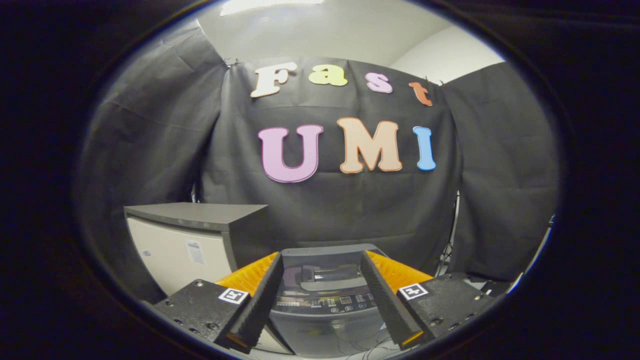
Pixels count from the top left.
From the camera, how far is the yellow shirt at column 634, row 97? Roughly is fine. There isn't a yellow shirt in this view.
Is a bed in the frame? No
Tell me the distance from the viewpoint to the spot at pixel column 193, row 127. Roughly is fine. It's 56 cm away.
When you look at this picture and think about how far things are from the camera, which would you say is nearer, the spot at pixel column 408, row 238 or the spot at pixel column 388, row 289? Pretty sure it's the spot at pixel column 388, row 289.
